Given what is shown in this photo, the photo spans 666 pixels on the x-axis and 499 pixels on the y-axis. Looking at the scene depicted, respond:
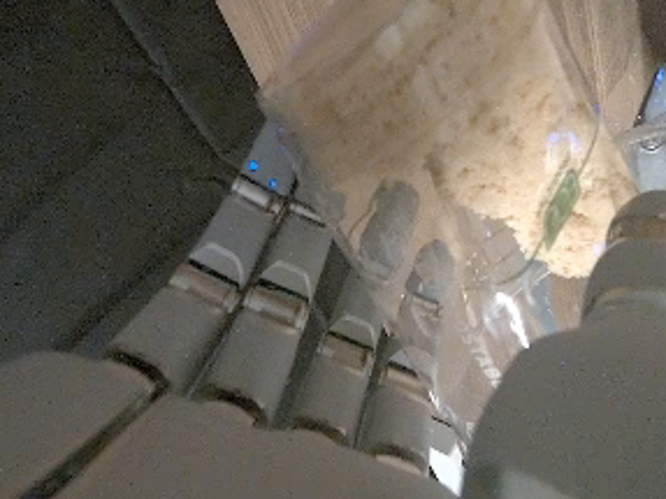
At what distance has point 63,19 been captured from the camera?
1.447ft

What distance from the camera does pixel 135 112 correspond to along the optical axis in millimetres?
476

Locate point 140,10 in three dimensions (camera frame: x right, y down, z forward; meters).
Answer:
(-0.160, -0.183, 0.476)

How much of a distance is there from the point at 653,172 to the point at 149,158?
0.404 meters

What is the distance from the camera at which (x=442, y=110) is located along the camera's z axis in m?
0.100

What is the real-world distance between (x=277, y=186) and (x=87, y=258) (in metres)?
0.388

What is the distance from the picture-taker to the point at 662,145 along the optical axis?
0.213 metres

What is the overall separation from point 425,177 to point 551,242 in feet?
0.102

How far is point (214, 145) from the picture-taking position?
524 millimetres

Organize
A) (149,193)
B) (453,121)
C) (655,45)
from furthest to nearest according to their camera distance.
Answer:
1. (149,193)
2. (655,45)
3. (453,121)

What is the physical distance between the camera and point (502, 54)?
99 millimetres

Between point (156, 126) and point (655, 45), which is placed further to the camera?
point (156, 126)

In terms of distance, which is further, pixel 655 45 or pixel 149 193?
pixel 149 193

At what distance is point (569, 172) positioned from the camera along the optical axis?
10.6cm

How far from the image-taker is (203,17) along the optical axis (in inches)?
20.10

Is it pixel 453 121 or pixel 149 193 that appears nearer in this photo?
pixel 453 121

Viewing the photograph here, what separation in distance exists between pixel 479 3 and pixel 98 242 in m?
0.430

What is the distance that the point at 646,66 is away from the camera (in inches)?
11.06

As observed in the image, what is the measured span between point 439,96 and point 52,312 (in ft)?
1.413

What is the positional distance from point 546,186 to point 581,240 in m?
0.014

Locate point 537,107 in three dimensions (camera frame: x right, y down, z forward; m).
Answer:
(0.041, -0.025, 0.102)

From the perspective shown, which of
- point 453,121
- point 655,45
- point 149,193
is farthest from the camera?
point 149,193

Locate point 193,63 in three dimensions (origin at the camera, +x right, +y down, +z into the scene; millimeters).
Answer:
(-125, -154, 507)
